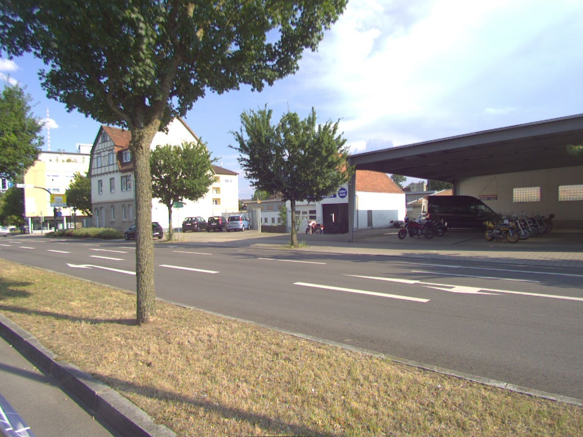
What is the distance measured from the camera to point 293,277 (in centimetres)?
950

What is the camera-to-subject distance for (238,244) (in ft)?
76.1

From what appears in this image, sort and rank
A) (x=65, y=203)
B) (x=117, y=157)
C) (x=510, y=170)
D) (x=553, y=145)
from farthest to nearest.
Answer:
(x=65, y=203) → (x=117, y=157) → (x=510, y=170) → (x=553, y=145)

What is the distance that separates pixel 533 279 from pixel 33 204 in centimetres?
7648

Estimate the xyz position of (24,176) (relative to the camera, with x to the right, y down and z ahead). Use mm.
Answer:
(-9290, -1438, 12397)

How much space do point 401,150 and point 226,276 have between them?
41.9 ft

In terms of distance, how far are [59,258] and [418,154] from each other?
17.5 metres

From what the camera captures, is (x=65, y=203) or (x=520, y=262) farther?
(x=65, y=203)

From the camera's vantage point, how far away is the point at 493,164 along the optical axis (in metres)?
26.9

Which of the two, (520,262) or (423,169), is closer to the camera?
(520,262)

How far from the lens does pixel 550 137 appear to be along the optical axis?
1860 centimetres

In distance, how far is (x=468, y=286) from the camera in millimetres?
7901

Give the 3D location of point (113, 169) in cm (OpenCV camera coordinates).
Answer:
(-1920, -506, 3857)

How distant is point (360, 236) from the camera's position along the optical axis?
25417mm

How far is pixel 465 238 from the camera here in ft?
72.2

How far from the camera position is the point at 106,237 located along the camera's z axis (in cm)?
3252

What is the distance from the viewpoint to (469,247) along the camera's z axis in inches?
656

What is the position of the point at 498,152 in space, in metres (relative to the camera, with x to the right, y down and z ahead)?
(11.04, -3.44, 19.71)

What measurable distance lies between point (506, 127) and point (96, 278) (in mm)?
16588

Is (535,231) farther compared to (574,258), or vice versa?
(535,231)

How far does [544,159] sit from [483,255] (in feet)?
51.6

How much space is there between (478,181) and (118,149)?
3644 cm

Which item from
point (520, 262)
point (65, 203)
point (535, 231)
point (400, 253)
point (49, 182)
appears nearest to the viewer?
point (520, 262)
